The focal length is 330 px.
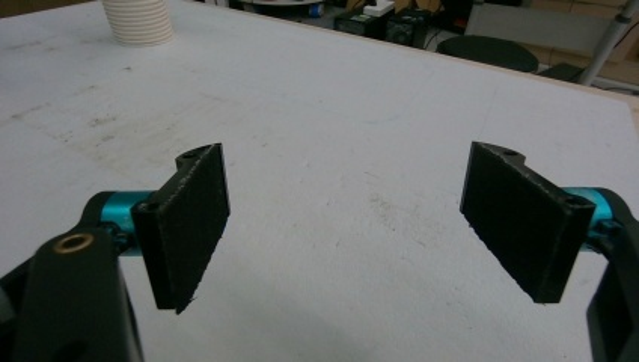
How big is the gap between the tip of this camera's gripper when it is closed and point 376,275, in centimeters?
8.0

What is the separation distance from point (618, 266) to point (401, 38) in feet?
5.753

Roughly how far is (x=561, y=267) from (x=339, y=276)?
114 millimetres

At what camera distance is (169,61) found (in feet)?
1.258

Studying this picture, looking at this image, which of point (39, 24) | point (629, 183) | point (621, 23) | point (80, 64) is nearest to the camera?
point (629, 183)

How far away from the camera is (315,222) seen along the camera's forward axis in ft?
0.663

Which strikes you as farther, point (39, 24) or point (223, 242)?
point (39, 24)

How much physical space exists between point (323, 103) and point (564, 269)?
0.265m

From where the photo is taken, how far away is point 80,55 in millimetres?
391

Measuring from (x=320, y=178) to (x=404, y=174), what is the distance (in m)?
0.062

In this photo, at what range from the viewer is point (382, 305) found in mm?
163

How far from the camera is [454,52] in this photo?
1.045 m

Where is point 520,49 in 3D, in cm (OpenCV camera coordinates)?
(67.5, -44.1, 109.0)

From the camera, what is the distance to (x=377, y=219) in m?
0.206

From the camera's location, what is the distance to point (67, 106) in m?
0.299

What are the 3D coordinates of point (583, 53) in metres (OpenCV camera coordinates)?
(1.236, -0.593, 1.519)

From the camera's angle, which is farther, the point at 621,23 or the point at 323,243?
the point at 621,23

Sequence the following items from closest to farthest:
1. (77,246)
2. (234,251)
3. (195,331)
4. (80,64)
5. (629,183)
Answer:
(77,246) < (195,331) < (234,251) < (629,183) < (80,64)

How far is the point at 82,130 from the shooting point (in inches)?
10.60

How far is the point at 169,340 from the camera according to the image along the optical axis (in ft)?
0.483

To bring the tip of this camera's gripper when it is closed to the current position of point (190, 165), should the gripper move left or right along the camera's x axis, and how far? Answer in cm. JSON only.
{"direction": "left", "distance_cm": 4.5}

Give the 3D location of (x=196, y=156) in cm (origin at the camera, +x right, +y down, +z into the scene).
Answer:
(-3.6, -0.7, 9.7)

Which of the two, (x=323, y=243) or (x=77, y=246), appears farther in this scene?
(x=323, y=243)

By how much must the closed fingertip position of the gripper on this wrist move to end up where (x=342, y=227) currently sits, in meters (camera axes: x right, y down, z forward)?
(0.005, 0.022, 0.088)

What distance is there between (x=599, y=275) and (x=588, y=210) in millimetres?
155

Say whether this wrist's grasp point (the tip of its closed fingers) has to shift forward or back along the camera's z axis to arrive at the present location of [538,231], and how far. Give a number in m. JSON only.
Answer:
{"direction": "back", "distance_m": 0.034}

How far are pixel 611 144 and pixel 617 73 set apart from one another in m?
2.287
